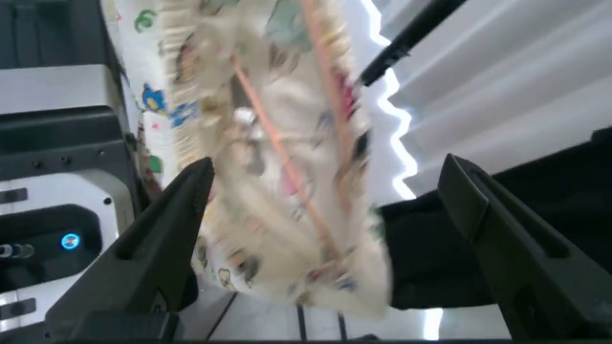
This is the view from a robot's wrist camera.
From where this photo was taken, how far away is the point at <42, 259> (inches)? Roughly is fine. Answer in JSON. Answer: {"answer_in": 12}
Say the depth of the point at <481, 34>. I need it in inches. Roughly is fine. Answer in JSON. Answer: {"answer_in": 43}
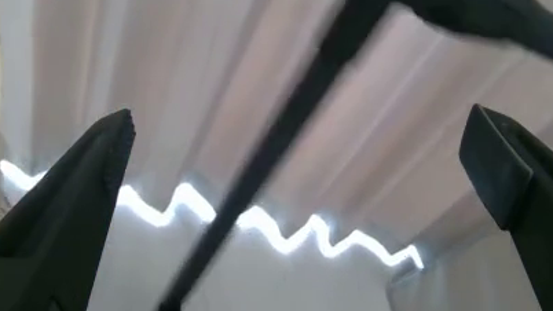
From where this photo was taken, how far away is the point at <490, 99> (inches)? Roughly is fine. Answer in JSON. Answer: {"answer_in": 41}
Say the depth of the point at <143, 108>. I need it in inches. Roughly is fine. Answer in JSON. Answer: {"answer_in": 44}
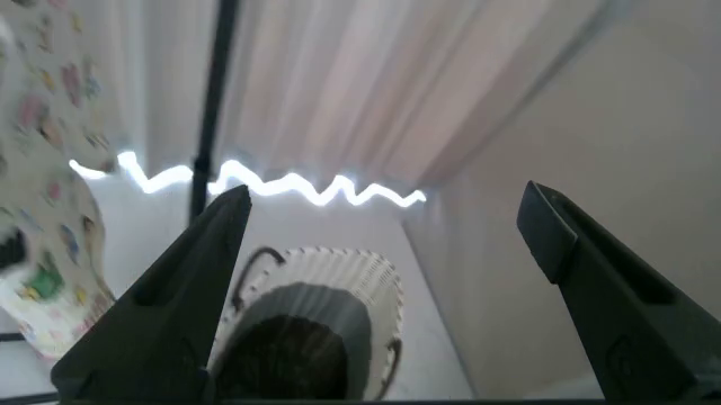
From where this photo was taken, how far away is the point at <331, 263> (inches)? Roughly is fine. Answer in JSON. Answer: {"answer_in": 34}
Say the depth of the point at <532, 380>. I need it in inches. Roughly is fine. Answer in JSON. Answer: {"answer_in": 42}
